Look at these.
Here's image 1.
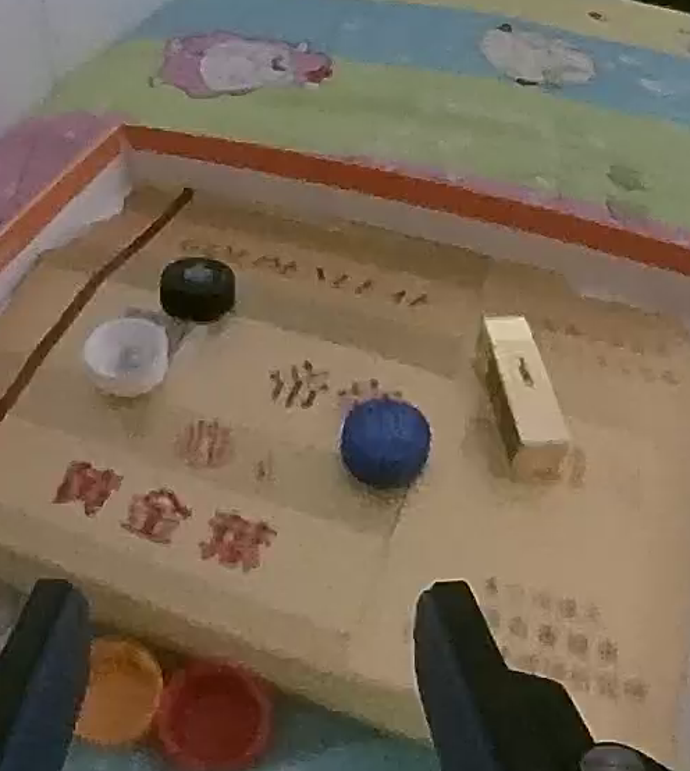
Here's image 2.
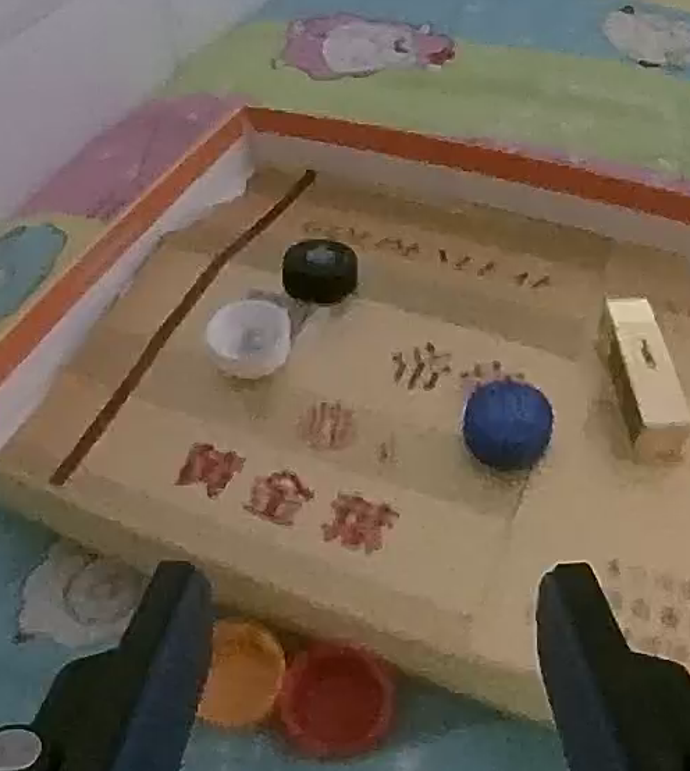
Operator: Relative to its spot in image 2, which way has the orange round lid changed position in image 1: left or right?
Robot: Left.
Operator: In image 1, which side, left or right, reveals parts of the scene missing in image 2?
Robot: Right.
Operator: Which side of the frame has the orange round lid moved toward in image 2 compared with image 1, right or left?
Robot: Right.
